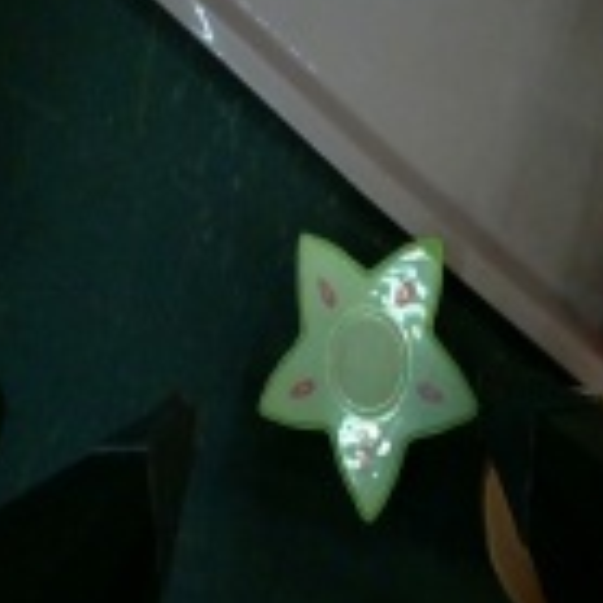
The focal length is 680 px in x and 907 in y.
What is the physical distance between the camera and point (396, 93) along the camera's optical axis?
0.571 feet

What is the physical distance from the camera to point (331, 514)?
181 millimetres

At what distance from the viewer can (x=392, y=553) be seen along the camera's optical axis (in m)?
0.18

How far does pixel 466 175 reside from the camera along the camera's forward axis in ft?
0.57

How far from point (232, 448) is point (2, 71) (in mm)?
96

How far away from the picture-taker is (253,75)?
169 millimetres

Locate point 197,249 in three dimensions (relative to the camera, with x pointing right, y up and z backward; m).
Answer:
(-0.027, 0.010, -0.179)

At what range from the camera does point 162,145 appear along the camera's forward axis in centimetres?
17.8

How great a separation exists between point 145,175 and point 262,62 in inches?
1.50

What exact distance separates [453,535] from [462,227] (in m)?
0.06

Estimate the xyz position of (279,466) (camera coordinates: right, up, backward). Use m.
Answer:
(-0.006, -0.033, -0.181)

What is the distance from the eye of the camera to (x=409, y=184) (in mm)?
172

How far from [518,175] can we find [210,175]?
80mm

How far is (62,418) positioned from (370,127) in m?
0.10

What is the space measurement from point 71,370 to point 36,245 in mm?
27

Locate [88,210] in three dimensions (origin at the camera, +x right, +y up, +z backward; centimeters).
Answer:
(-5.6, 1.8, -18.0)

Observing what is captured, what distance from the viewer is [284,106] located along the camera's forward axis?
0.556 feet

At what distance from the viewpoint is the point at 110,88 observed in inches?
7.01
